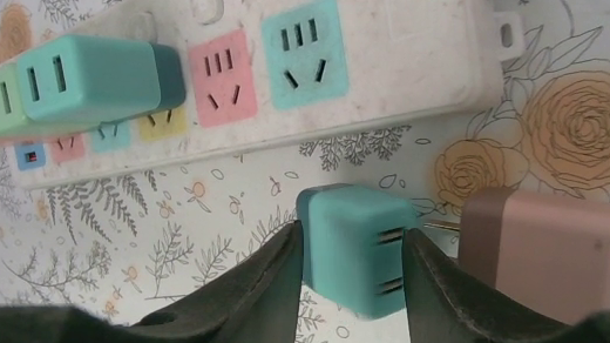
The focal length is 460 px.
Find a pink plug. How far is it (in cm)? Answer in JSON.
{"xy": [543, 250], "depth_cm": 13.3}
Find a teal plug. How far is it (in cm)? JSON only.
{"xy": [358, 250], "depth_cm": 15.3}
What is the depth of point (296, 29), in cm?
16.3
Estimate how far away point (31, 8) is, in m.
0.305
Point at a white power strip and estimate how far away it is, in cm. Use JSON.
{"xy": [333, 27], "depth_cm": 15.4}
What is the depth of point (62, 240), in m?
0.327
